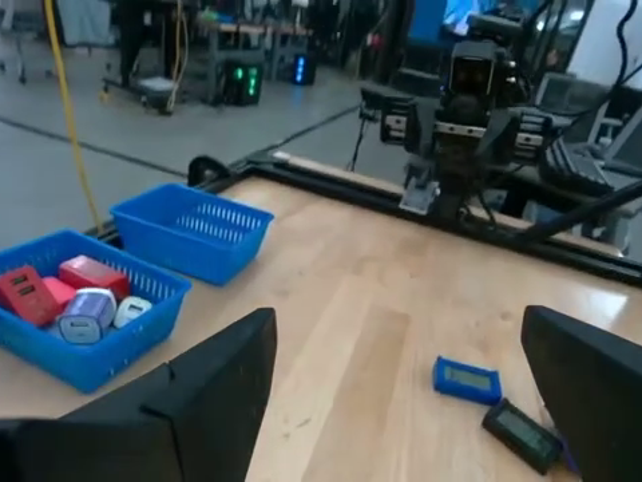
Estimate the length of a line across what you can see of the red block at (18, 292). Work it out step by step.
Physical size ~ 4.8 cm
Edges: (1, 276), (49, 323)
Size in the image = sqrt((49 - 1)**2 + (323 - 276)**2) = 67 px
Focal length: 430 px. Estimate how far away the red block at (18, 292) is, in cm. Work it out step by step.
Depth = focal length * physical size / size in the image = 430 * 4.8 / 67 = 30.8 cm
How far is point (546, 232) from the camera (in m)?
0.734
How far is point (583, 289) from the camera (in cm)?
66.1
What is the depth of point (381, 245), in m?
0.657
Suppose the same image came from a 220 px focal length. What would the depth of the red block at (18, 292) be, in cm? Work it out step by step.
Depth = focal length * physical size / size in the image = 220 * 4.8 / 67 = 15.8 cm
